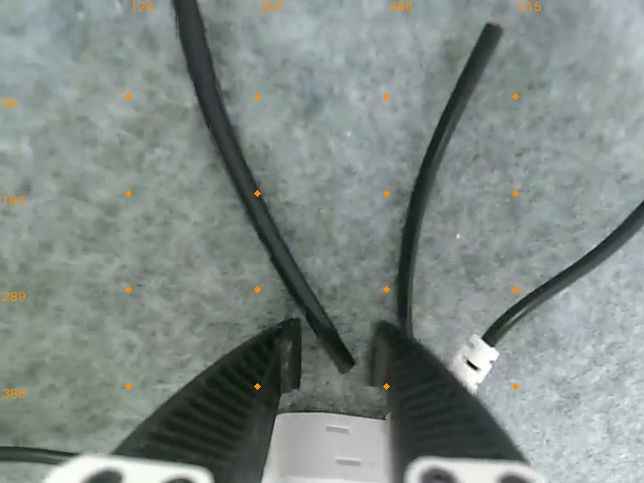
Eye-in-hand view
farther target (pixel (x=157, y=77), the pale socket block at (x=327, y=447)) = the pale socket block at (x=327, y=447)
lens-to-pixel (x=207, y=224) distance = 4.1 inches
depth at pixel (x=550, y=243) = 5.4 inches
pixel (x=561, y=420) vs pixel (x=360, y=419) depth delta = 1.5 inches
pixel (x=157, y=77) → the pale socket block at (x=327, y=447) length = 4.0 inches
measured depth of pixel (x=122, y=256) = 4.0 inches
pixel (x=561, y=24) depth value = 4.2 inches
